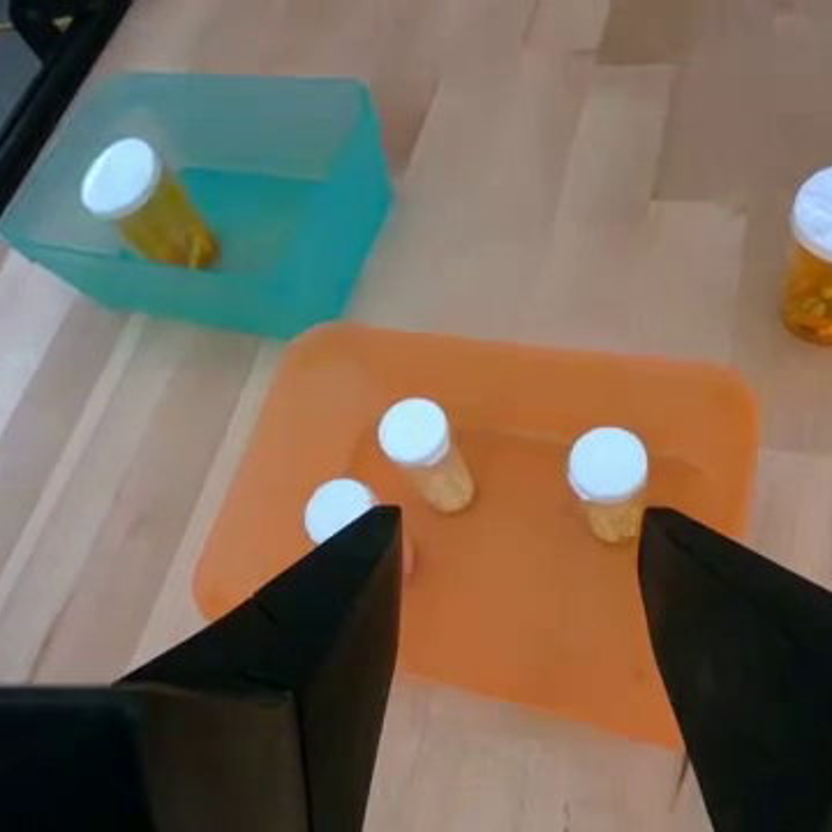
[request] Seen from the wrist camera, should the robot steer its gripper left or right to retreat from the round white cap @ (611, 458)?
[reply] left
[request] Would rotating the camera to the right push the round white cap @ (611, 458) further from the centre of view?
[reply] no
